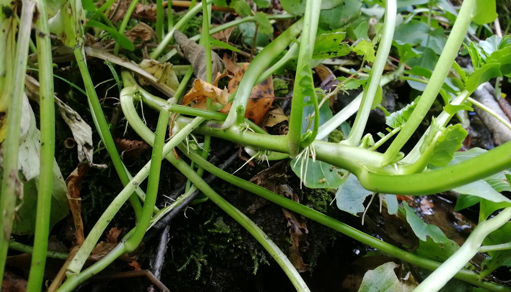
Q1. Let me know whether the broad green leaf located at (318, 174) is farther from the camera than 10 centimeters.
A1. yes

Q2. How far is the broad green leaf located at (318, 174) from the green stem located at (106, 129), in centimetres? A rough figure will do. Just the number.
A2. 15

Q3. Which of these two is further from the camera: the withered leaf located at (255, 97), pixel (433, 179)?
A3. withered leaf located at (255, 97)

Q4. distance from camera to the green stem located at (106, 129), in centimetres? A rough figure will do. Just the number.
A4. 23

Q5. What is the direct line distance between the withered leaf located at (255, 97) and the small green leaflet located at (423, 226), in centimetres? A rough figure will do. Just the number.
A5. 16

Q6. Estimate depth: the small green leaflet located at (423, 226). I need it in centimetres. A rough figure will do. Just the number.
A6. 25

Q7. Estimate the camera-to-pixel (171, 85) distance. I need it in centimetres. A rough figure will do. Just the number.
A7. 29

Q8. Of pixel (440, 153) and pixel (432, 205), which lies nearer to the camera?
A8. pixel (440, 153)

